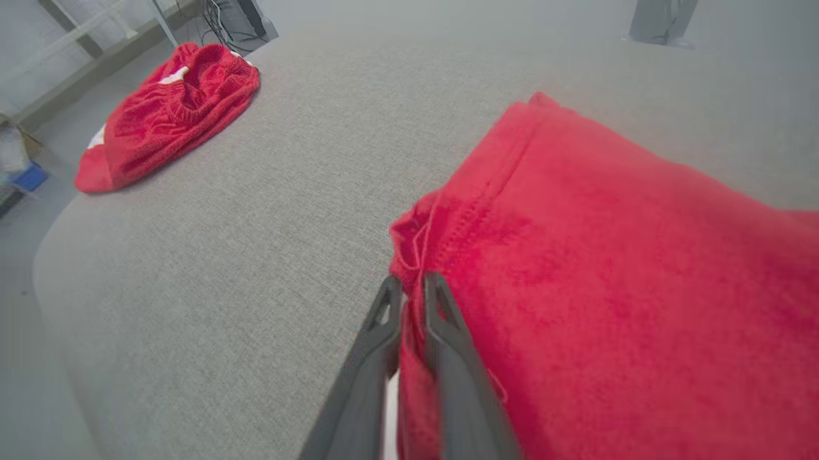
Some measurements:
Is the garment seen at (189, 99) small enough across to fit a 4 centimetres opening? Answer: no
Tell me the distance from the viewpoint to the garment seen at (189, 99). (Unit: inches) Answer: 11.6 inches
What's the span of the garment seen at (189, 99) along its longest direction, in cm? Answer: 20.3 centimetres
